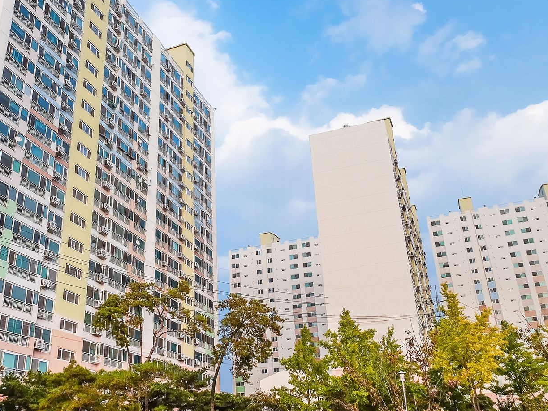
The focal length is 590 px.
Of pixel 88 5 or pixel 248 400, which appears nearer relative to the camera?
pixel 248 400

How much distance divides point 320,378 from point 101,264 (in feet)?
80.7

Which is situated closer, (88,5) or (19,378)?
(19,378)

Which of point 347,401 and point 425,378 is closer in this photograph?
point 425,378

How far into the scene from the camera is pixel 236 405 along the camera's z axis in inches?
1878

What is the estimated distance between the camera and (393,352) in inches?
1816

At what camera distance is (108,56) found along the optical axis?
217 ft

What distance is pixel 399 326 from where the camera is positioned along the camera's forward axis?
79.9 metres

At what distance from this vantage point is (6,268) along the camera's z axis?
149 ft

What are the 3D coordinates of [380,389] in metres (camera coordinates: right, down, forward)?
(6.89, 11.92, 39.48)

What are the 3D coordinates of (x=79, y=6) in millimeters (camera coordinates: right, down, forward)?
(-20234, -20689, 59989)

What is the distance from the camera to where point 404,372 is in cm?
4608

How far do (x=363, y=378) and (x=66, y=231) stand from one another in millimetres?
31418

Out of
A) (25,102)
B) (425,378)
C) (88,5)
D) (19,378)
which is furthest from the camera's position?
(88,5)

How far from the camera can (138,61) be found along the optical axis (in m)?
73.9

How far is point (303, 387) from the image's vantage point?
4663 cm

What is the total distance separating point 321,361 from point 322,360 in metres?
0.31

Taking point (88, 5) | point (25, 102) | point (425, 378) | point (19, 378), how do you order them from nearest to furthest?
point (425, 378) → point (19, 378) → point (25, 102) → point (88, 5)

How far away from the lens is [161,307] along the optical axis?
4279cm

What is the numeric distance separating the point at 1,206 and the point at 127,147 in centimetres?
2348

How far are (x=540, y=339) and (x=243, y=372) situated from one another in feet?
65.3

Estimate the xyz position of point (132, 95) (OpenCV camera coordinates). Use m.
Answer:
(-17.23, -13.35, 70.93)

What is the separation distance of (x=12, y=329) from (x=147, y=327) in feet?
73.8
